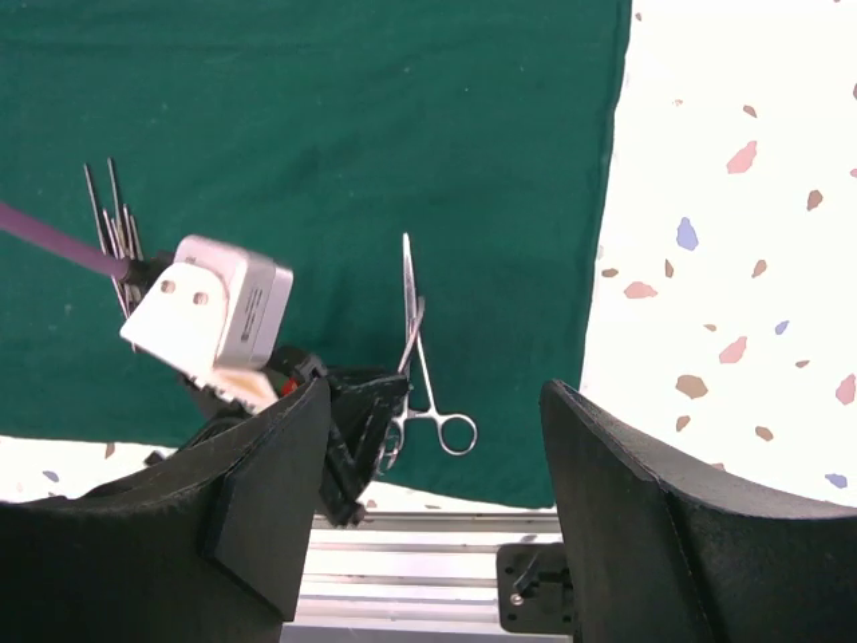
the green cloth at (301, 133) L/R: Left
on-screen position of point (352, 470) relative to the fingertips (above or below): Below
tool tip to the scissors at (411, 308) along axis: 16.0cm
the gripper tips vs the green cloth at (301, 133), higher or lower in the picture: Lower
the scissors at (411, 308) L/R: Left
